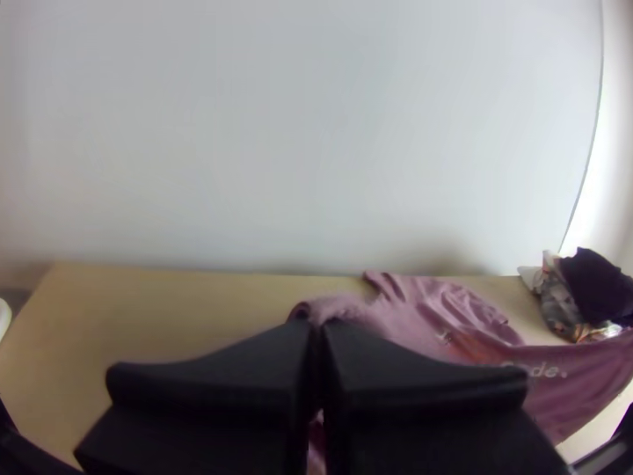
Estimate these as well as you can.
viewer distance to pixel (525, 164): 0.711 metres
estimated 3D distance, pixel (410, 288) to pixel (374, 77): 0.411 metres
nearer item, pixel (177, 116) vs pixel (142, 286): pixel (142, 286)
